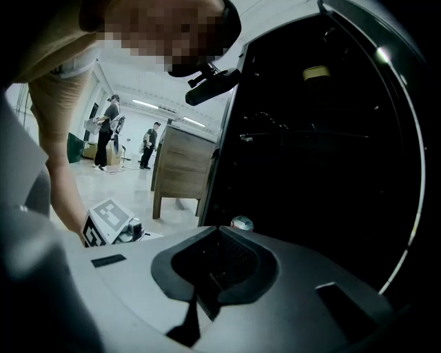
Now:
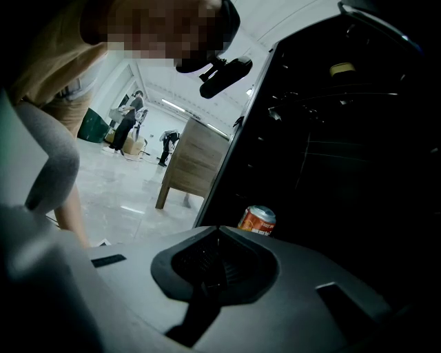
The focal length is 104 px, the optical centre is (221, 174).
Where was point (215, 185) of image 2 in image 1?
moved
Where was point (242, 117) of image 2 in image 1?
moved
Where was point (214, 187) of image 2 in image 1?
moved
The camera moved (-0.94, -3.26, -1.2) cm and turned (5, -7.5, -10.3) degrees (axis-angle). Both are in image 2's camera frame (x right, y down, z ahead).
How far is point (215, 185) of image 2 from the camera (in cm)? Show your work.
Same point in image 1: it moved, so can't triangulate
Estimated depth ≈ 21.1 cm
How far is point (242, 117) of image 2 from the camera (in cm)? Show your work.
Same point in image 1: it moved, so can't triangulate
Estimated depth ≈ 21.5 cm
